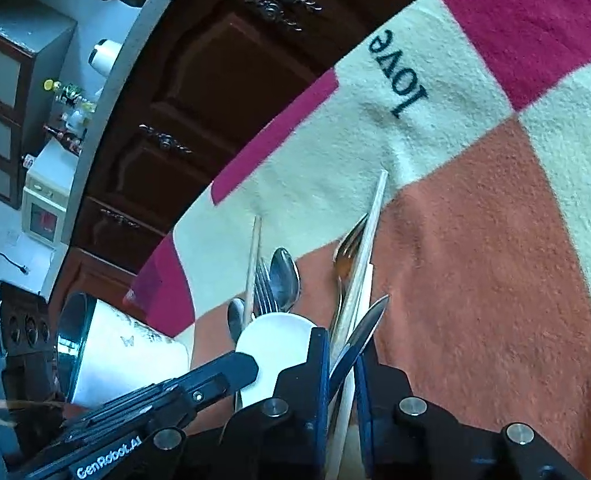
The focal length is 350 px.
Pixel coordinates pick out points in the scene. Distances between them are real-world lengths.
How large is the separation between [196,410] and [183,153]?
757 millimetres

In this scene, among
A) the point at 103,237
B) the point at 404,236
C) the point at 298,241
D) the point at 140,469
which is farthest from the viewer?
the point at 103,237

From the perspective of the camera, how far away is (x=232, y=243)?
0.305 m

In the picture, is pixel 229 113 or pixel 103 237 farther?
pixel 103 237

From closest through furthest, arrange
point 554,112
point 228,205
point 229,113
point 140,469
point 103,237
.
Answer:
point 140,469
point 554,112
point 228,205
point 229,113
point 103,237

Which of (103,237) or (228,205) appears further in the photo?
(103,237)

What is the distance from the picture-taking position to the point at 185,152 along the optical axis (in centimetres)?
80.5

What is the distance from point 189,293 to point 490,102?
1.101 ft

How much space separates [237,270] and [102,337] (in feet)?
0.487

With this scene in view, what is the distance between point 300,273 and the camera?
0.778 feet

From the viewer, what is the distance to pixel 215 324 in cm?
31.6

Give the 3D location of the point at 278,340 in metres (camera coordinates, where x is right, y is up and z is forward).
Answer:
(-0.010, -0.056, 0.188)

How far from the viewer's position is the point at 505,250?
126 millimetres

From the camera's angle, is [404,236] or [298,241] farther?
[298,241]

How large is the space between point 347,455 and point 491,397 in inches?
3.03

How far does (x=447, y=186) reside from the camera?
6.37 inches

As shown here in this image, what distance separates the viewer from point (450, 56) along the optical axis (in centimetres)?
15.5

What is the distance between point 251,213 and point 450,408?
21.4 cm

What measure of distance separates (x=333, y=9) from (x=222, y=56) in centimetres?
22.8

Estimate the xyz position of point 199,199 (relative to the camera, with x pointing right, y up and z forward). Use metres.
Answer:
(-0.098, 0.041, 0.338)

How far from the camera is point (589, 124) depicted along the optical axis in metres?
0.103

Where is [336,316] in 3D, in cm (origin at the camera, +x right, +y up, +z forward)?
(2.3, -4.3, 18.8)

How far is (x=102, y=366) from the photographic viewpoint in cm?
27.1
